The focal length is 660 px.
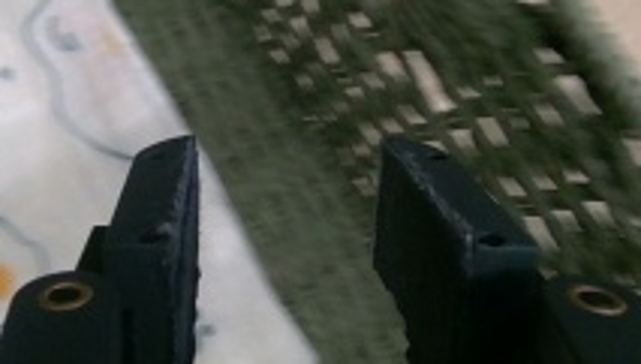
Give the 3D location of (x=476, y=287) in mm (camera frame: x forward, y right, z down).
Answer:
(77, 17, 12)

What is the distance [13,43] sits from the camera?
0.571ft

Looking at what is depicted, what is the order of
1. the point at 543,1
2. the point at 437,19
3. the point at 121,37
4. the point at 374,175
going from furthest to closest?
the point at 374,175 > the point at 121,37 > the point at 437,19 > the point at 543,1

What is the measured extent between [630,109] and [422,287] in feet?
0.215

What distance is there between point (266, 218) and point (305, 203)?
0.016 meters

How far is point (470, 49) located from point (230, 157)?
3.64 inches

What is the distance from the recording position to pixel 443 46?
15.7 cm

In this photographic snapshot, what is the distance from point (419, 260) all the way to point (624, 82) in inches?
2.55

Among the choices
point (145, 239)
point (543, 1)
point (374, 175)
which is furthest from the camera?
point (374, 175)

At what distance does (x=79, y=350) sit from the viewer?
0.061m

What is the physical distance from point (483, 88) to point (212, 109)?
0.311 feet

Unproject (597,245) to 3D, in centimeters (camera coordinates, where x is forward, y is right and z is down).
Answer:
(15.5, 6.0, 1.4)

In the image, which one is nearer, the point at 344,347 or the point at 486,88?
the point at 486,88

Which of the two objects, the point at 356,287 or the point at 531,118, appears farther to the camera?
the point at 356,287

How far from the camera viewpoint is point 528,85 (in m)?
0.145

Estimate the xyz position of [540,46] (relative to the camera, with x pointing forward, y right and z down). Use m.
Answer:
(0.137, 0.043, -0.027)

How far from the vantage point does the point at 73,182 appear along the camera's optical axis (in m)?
0.176

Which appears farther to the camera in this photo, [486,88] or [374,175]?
[374,175]

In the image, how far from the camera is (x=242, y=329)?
7.44 inches

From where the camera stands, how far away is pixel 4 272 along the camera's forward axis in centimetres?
16.3

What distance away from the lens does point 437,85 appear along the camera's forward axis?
167 millimetres

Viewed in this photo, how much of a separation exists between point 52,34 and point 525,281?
15.2cm

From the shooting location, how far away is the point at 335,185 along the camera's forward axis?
0.229 metres
